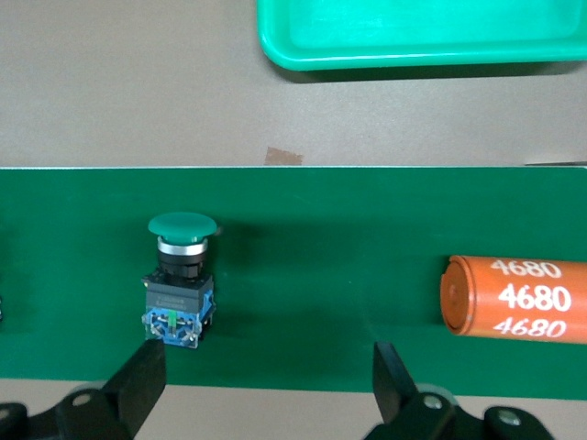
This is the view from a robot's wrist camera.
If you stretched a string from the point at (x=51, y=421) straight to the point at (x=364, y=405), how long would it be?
That's roughly 26.9 centimetres.
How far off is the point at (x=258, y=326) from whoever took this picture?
The camera is 23.3 centimetres from the point at (x=258, y=326).
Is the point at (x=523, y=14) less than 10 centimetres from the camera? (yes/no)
No
